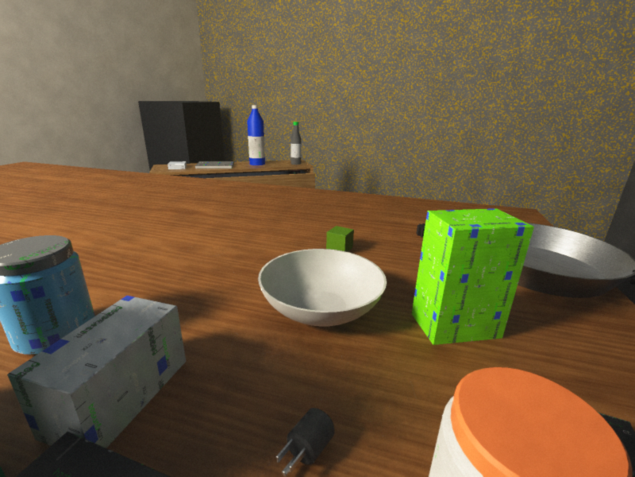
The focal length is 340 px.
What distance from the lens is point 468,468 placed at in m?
0.17

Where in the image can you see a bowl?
[321,285]

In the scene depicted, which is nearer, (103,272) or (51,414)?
(51,414)

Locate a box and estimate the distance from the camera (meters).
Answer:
(101, 372), 0.269 meters

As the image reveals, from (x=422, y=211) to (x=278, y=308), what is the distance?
604mm

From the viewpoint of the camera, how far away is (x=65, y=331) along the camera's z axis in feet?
1.26

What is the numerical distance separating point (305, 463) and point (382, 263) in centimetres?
38.7

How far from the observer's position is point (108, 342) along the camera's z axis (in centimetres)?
29.6

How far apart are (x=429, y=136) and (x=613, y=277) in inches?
84.94

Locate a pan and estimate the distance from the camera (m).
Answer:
[573, 261], 0.627 m

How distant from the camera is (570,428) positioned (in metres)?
0.17

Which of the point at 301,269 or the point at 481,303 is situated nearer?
the point at 481,303

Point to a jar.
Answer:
(41,292)

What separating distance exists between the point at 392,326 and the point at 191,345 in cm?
25.1

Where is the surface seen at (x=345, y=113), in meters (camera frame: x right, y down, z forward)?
(0.227, -1.008, 2.744)

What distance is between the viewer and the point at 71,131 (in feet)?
7.60

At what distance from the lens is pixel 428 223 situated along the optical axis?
16.21 inches

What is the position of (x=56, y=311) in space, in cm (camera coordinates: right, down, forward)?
(-28.5, 7.9, 37.2)

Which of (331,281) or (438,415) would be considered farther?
(331,281)

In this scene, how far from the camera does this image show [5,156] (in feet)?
6.65

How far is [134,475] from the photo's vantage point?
0.753 feet
